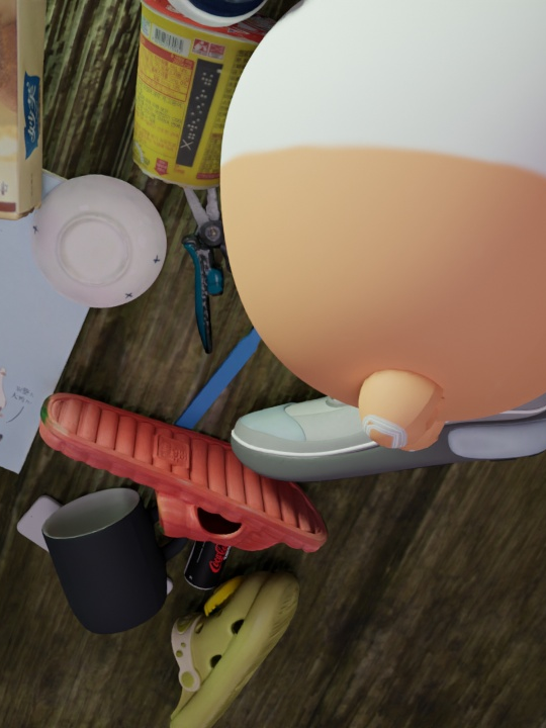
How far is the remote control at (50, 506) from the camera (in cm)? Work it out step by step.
Edges: (34, 501), (167, 594)
Actual size across the view ~ 14.5 cm
Apparent size = sqrt((167 - 34)**2 + (594 - 501)**2) = 162 px
Focal length ~ 930 px
Distance from the camera = focal length * actual size / apparent size = 930 * 14.5 / 162 = 83.2 cm
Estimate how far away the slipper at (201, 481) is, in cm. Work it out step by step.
Edges: (39, 435), (325, 526)
Actual size across the view ~ 24.0 cm
Apparent size = sqrt((325 - 39)**2 + (526 - 435)**2) = 300 px
Distance from the camera = focal length * actual size / apparent size = 930 * 24.0 / 300 = 74.4 cm
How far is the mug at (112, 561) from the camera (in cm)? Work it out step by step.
Edges: (84, 495), (134, 628)
Actual size across the view ~ 12.0 cm
Apparent size = sqrt((134 - 84)**2 + (628 - 495)**2) = 142 px
Distance from the camera = focal length * actual size / apparent size = 930 * 12.0 / 142 = 78.6 cm
